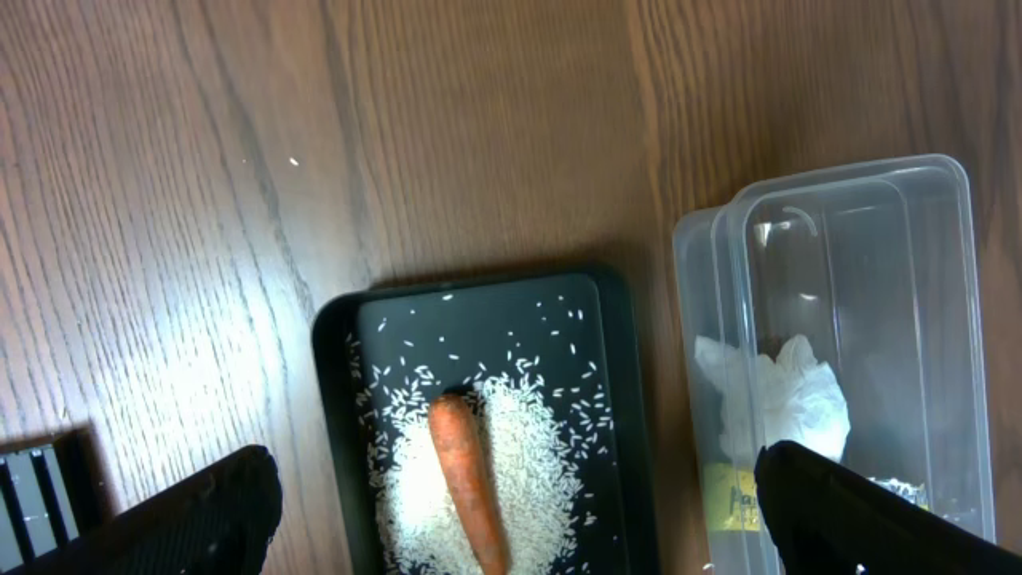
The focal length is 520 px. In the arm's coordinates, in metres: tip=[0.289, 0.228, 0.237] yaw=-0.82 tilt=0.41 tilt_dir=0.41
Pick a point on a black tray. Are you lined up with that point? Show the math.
Black tray: pixel (467, 313)
Spot straight below the gripper: (459, 312)
Error right in the picture ≈ 0.005 m
Error up in the picture ≈ -0.001 m
Picture right, in the arm's axes = (cos(yaw), sin(yaw)) = (cos(-0.82), sin(-0.82)) = (0.682, -0.731)
Picture up, in the arm's axes = (-sin(yaw), cos(yaw)) = (0.731, 0.682)
Move = error right × picture right + error up × picture up = 0.005 × (0.682, -0.731) + (-0.001) × (0.731, 0.682) = (0.003, -0.004) m
New position = tip + move = (0.289, 0.228) + (0.003, -0.004) = (0.292, 0.224) m
Length of the move = √(0.003² + (-0.004)²) = 0.005 m
Lined up (within 0.02 m)? 0.005 < 0.02, so yes
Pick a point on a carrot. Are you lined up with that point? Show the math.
Carrot: pixel (452, 425)
Spot straight below the gripper: (459, 312)
Error right in the picture ≈ -0.005 m
Error up in the picture ≈ -0.067 m
Picture right, in the arm's axes = (cos(yaw), sin(yaw)) = (cos(-0.82), sin(-0.82)) = (0.682, -0.731)
Picture up, in the arm's axes = (-sin(yaw), cos(yaw)) = (0.731, 0.682)
Move = error right × picture right + error up × picture up = -0.005 × (0.682, -0.731) + (-0.067) × (0.731, 0.682) = (-0.052, -0.042) m
New position = tip + move = (0.289, 0.228) + (-0.052, -0.042) = (0.237, 0.186) m
Length of the move = √((-0.052)² + (-0.042)²) = 0.067 m
Lined up (within 0.02 m)? 0.067 ≥ 0.02, so no
